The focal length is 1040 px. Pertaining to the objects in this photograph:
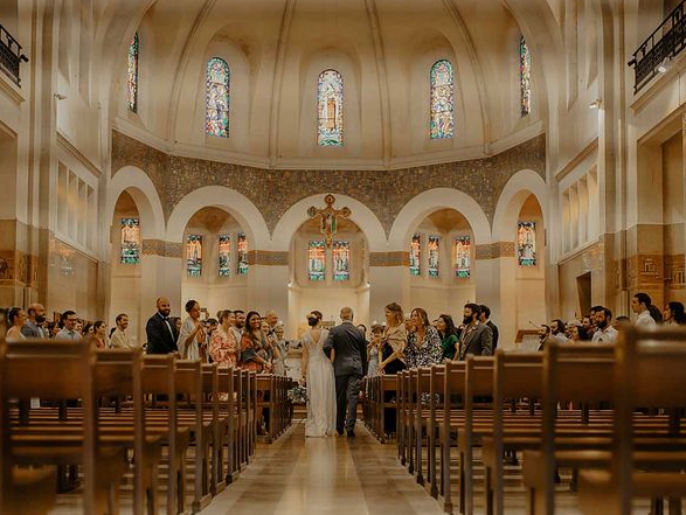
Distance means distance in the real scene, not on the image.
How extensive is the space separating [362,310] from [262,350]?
57.2 ft

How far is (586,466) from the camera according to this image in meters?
4.55

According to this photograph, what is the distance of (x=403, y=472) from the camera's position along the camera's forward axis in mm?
9681

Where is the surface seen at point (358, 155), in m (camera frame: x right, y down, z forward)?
(0.43, -2.88, 29.45)

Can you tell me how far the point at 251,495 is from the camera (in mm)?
7847

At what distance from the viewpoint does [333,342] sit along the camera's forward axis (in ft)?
47.4

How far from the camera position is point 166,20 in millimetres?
26486

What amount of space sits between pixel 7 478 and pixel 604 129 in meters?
15.3

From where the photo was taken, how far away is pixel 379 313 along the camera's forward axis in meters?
28.2

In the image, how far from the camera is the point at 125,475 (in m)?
8.46

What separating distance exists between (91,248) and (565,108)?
10494 millimetres

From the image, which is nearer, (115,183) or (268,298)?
(115,183)

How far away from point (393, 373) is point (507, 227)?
13070mm

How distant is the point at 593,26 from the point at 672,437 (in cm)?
1557

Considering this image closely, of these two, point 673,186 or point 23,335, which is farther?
point 673,186

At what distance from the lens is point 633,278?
55.2 feet

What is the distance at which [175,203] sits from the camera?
27.2 metres

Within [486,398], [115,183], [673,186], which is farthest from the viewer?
[115,183]

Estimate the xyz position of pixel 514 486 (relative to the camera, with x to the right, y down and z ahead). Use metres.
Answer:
(1.32, 1.75, 8.00)

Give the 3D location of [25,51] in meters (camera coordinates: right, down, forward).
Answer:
(-5.38, -3.48, 17.59)

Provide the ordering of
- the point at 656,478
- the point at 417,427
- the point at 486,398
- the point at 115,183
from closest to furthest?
the point at 656,478 < the point at 417,427 < the point at 486,398 < the point at 115,183

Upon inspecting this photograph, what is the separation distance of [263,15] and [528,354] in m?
23.3

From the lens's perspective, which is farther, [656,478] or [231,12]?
[231,12]
